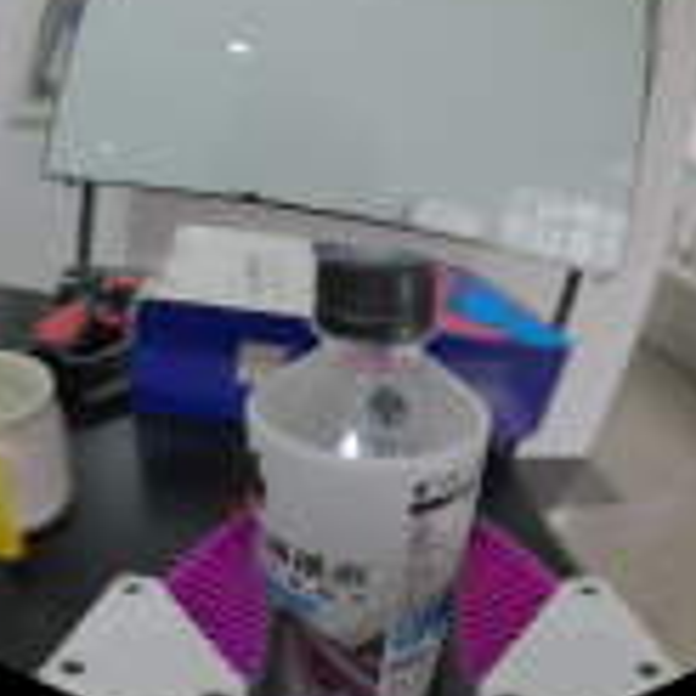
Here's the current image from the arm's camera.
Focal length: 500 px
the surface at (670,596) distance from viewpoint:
1251 millimeters
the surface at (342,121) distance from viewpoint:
815 millimeters
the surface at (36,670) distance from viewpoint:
160 millimeters
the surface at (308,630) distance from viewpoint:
113 millimeters
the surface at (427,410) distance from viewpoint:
104 millimeters
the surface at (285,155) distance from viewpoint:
819 millimeters
